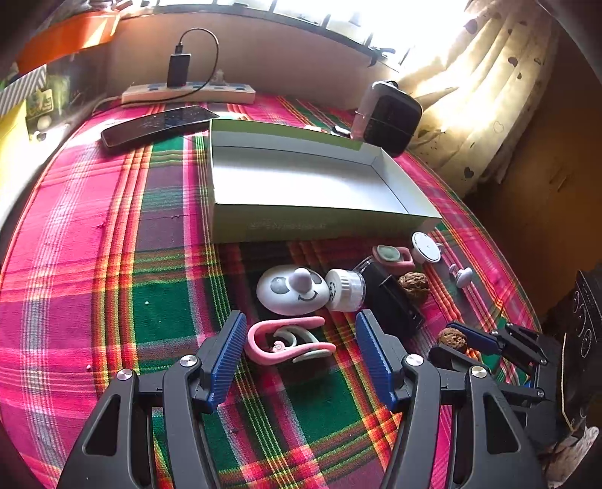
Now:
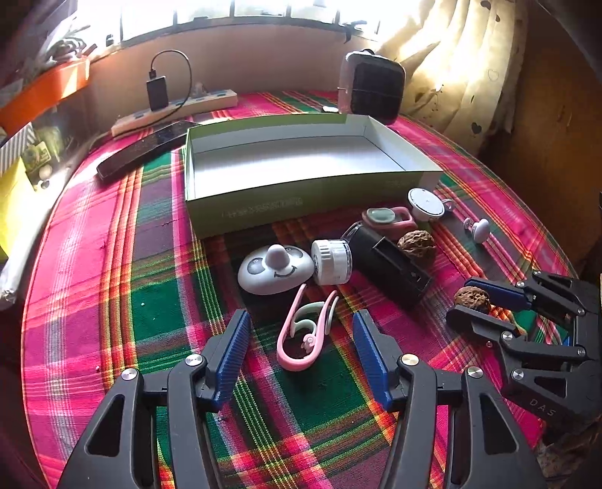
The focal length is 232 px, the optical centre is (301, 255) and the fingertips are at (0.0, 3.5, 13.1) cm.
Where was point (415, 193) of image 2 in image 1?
[418, 237]
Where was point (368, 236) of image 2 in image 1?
[378, 272]
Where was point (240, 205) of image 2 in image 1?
[267, 219]
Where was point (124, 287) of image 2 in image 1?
[125, 280]
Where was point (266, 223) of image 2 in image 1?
[282, 240]
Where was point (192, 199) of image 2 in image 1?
[220, 202]
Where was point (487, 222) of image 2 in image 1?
[471, 271]
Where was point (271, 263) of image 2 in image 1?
[296, 286]
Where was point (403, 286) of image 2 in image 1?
[401, 322]
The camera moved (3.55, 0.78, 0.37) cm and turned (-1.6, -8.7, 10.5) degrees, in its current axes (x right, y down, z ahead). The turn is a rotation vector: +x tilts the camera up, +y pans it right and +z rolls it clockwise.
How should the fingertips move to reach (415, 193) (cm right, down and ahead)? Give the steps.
In image 1: (418, 237)
Lens distortion: large, but it has little effect on this depth
With the camera's turn undone = (418, 237) rotated by (1.6, 8.7, -10.5) degrees = (460, 202)
Disparity in x = 460 − 415 = 45 px
Pixels from centre = 460 − 301 = 159 px
Depth = (focal length × move right − pixels from centre × move ahead) / disparity = (232 × 3.55 − 159 × 0.37) / 45 = (823.6 − 58.83) / 45 = 764.77 / 45 = 17.0 cm
Right of the camera ≈ 9.4 cm
Down from the camera ≈ -5.1 cm
From the fingertips = (right, down, depth) − fingertips = (9.4, -5.1, 17.0) − (0.0, 3.5, 13.1) = (9.4, -8.6, 3.9) cm
Between the fingers? no
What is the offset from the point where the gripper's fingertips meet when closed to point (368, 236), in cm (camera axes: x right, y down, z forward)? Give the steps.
In image 1: (378, 272)
Lens distortion: small
With the camera's turn undone = (378, 272) rotated by (1.6, 8.7, -10.5) degrees = (421, 248)
Disparity in x = 421 − 368 = 53 px
Pixels from centre = 421 − 301 = 120 px
Depth = (focal length × move right − pixels from centre × move ahead) / disparity = (232 × 3.55 − 120 × 0.37) / 53 = (823.6 − 44.4) / 53 = 779.2 / 53 = 14.7 cm
Right of the camera ≈ 4.4 cm
Down from the camera ≈ -1.2 cm
From the fingertips = (right, down, depth) − fingertips = (4.4, -1.2, 14.7) − (0.0, 3.5, 13.1) = (4.4, -4.7, 1.6) cm
Between the fingers? no
